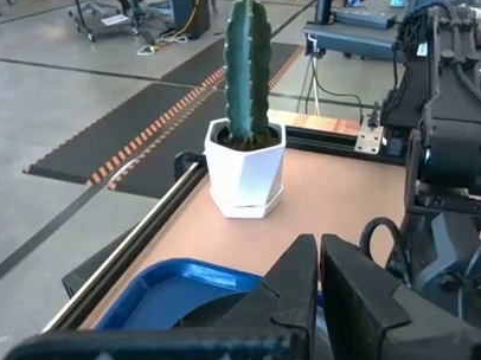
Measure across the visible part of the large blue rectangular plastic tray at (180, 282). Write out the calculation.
Real size ≈ 18.1 cm
Edge pixels: (96, 327), (223, 267)
Size in pixels = √((223 - 96)² + (327 - 267)²) = 140 px
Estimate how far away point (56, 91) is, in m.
3.260
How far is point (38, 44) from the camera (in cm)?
421.6
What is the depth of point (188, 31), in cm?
460.7
